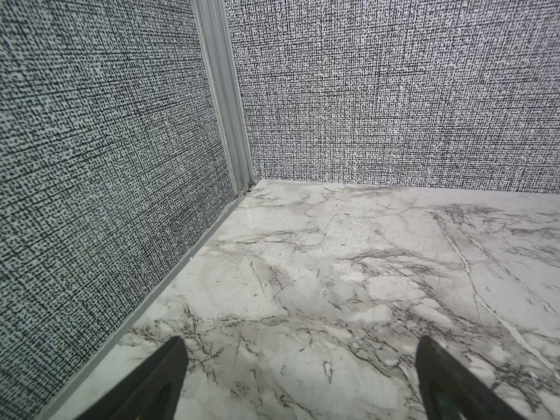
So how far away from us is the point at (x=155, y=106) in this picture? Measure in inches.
14in

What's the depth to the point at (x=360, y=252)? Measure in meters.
0.30m

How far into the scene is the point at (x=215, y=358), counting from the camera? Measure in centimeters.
22cm

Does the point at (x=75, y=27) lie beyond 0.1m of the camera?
yes

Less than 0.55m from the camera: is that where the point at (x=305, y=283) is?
yes

